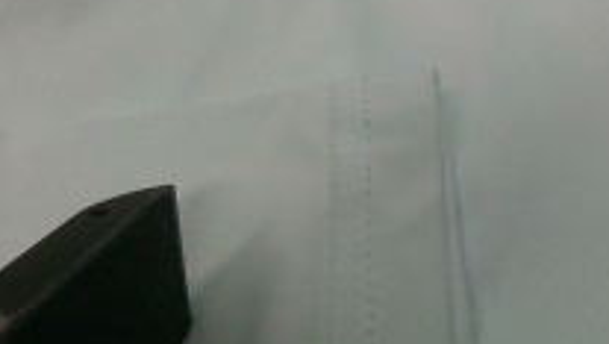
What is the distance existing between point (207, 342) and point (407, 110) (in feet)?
0.166

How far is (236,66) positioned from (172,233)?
0.155 ft

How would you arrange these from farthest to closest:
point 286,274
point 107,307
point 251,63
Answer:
point 251,63 > point 286,274 > point 107,307

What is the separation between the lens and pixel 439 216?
10.3 cm

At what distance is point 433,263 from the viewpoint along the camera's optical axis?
9.9cm

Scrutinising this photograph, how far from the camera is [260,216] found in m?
0.109

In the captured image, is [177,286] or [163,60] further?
[163,60]

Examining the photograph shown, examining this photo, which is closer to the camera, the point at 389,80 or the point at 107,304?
the point at 107,304

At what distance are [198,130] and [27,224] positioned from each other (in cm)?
3.1

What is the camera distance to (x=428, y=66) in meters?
0.117

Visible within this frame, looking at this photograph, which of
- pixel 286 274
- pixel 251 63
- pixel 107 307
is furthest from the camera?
pixel 251 63

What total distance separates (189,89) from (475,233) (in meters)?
0.059

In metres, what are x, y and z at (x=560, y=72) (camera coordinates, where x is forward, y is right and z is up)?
(0.111, 0.047, 0.018)

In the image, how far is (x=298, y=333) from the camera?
0.098m

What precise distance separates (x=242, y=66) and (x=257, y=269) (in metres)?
0.041

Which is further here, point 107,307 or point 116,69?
point 116,69

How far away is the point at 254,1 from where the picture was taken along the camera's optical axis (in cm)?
13.2

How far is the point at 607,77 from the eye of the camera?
0.109m

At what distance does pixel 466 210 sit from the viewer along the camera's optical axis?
0.336ft

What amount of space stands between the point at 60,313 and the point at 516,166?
0.234 ft

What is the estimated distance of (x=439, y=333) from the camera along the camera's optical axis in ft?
0.307

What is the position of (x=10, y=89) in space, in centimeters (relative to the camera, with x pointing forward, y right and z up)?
(13.2, -5.4, 1.5)

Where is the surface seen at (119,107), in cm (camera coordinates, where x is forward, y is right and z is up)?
(12.5, -3.3, 1.2)
